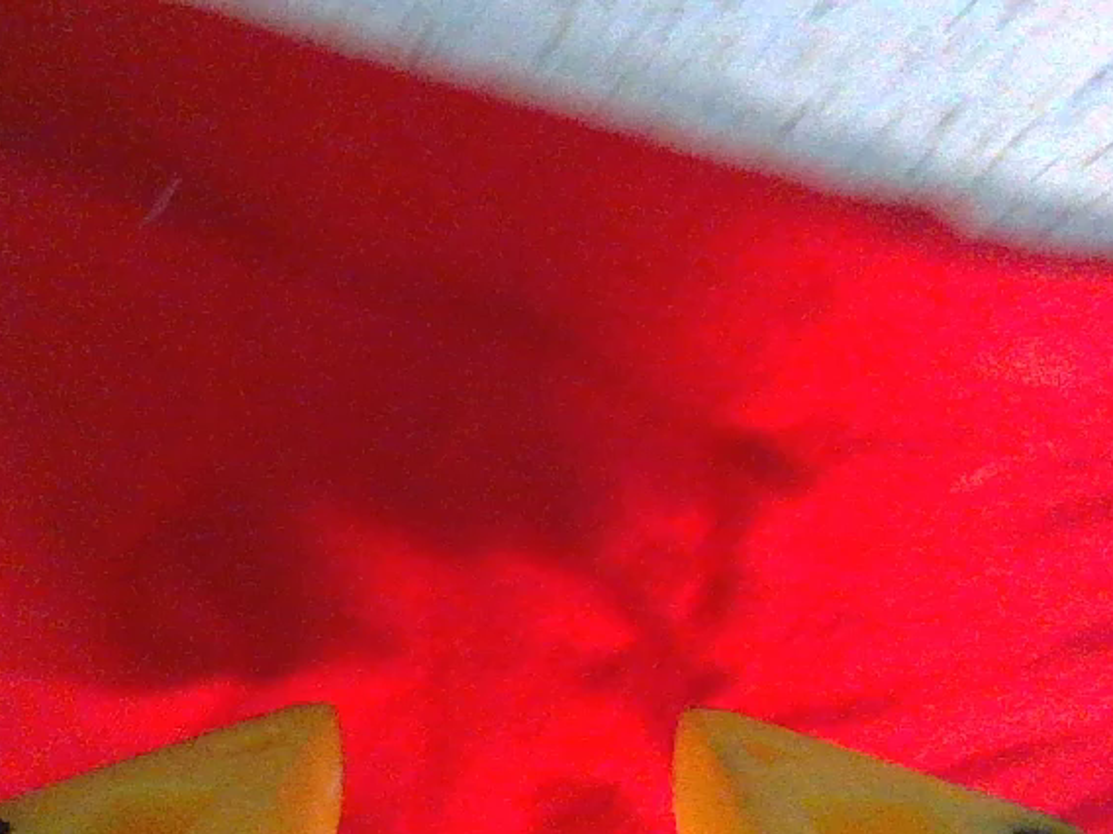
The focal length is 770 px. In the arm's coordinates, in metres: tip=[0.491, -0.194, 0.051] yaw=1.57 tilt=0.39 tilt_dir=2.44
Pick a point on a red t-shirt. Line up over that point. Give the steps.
Red t-shirt: pixel (457, 431)
Spot straight below the gripper: (462, 658)
Gap right in the image ~ -0.001 m
Gap up in the image ~ 0.036 m
Image right, in the arm's axes = (cos(yaw), sin(yaw)) = (cos(1.57), sin(1.57)) = (0.001, 1.000)
Image up, in the arm's axes = (-sin(yaw), cos(yaw)) = (-1.000, 0.001)
Move = gap right * image right + gap up * image up = -0.001 * (0.001, 1.000) + 0.036 * (-1.000, 0.001) = (-0.036, -0.001) m
New position = tip + move = (0.491, -0.194) + (-0.036, -0.001) = (0.455, -0.195) m
Length of the move = sqrt((-0.036)**2 + (-0.001)**2) = 0.036 m
Lined up before the move (within 0.02 m)? 0.036 >= 0.02, so no
